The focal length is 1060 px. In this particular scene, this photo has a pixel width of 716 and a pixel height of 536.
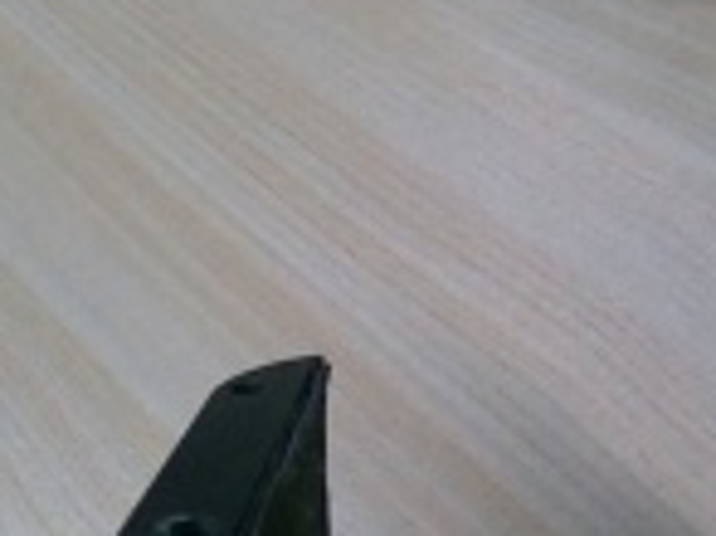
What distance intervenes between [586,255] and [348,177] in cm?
4.4

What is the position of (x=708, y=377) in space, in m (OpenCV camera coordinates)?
(0.048, 0.015, 0.140)

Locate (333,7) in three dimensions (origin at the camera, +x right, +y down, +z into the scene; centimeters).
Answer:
(-0.4, -4.7, 19.7)

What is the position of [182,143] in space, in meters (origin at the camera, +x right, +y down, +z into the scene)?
(-0.030, -0.022, 0.194)

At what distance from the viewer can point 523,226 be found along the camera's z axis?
0.530ft

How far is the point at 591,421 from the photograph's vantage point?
14.3 cm

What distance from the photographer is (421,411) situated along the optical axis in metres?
0.153

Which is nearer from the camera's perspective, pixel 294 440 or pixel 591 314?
pixel 294 440

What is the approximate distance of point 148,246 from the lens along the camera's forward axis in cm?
18.6

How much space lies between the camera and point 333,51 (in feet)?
0.629

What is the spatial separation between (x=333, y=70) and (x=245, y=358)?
0.180ft

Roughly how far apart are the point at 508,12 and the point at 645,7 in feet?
0.076

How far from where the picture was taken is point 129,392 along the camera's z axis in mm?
173

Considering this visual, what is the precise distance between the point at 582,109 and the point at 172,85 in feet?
0.253

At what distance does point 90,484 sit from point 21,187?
63mm

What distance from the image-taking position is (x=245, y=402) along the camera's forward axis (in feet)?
0.307

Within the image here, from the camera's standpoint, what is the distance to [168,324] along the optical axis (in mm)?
176

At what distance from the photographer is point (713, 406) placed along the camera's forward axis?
13.8 cm
